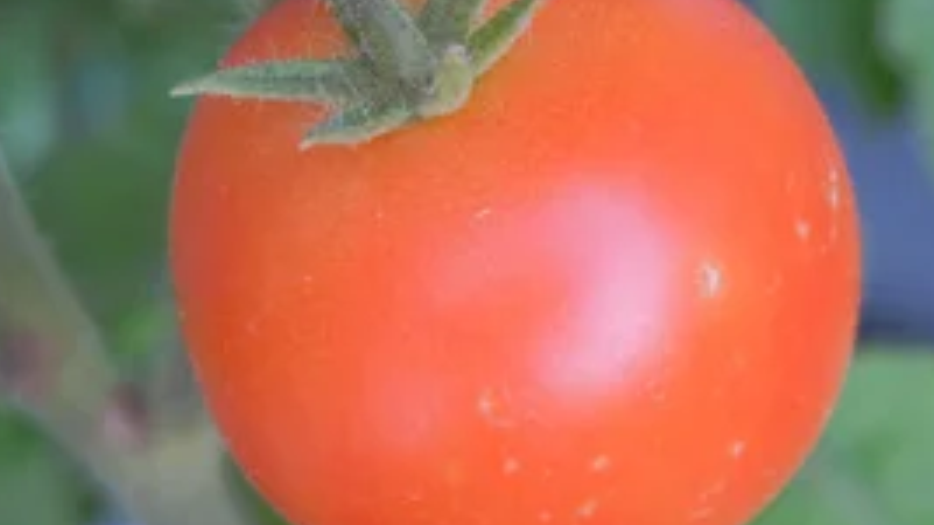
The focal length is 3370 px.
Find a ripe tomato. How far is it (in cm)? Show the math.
Position in the image: (529, 288)
Endpoints: (215, 414), (837, 155)
Size in pixels = sqrt((837 - 215)^2 + (414 - 155)^2) = 674 px
Physical size ≈ 3.8 cm
Depth = focal length * physical size / size in pixels = 3370 * 3.8 / 674 = 19.0 cm
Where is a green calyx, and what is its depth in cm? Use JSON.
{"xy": [390, 33], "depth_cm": 18.3}
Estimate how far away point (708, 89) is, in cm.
19.1
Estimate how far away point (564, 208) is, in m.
0.189
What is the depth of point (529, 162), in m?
0.188
